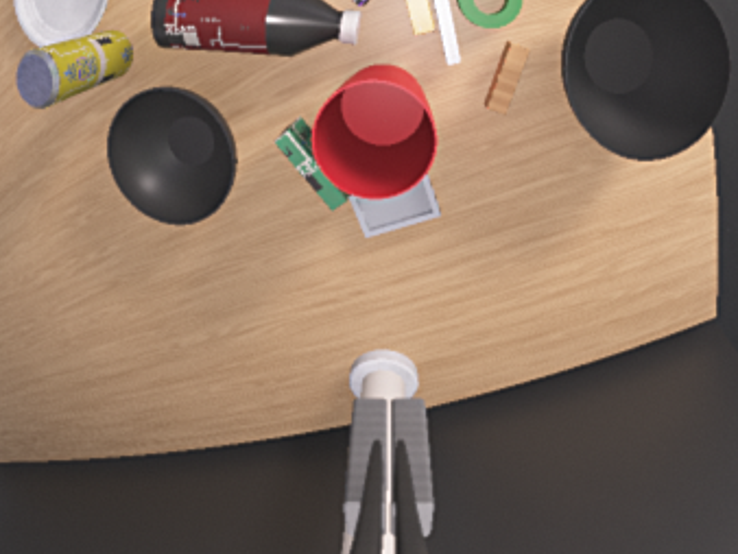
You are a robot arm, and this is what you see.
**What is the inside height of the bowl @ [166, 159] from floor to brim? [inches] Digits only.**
2.3

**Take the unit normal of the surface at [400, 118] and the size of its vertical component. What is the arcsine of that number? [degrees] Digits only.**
90

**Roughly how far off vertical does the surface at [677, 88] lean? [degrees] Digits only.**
37

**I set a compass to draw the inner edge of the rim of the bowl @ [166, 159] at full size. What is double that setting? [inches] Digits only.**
5.4

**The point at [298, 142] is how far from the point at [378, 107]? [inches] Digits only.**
3.4

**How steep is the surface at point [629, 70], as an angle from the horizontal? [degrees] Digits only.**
0

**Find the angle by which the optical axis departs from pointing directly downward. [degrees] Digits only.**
34

